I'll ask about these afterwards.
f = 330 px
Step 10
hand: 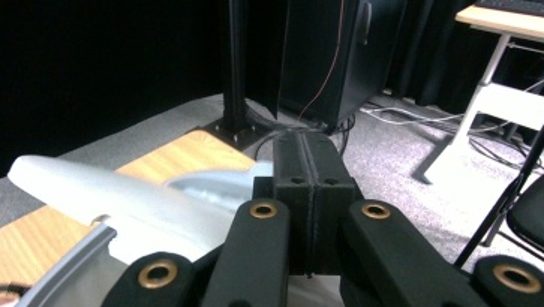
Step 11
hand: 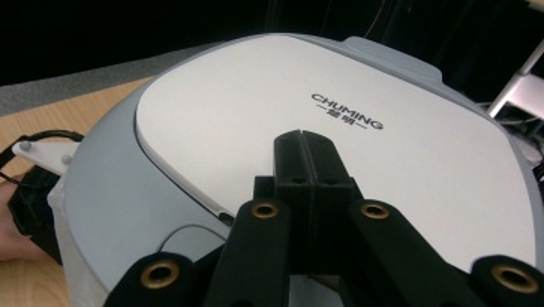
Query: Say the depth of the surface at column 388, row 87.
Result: 18.7 centimeters.
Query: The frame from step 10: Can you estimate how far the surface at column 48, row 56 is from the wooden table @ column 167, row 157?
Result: 88.9 centimeters.
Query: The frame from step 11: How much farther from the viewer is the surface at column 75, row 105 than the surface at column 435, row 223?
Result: 38.0 centimeters.
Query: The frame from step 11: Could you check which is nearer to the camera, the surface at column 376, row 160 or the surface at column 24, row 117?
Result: The surface at column 376, row 160.
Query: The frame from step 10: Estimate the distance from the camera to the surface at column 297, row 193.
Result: 8.0 centimeters.
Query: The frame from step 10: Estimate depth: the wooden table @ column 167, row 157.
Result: 64.2 centimeters.
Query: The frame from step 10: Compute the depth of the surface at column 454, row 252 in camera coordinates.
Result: 122.7 centimeters.
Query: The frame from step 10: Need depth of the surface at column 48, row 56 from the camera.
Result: 116.8 centimeters.
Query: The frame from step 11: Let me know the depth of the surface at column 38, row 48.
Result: 120.9 centimeters.
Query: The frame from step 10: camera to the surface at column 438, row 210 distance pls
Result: 139.5 centimeters.
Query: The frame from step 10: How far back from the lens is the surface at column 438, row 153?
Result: 172.1 centimeters.
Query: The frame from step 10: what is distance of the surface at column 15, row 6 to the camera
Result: 103.0 centimeters.
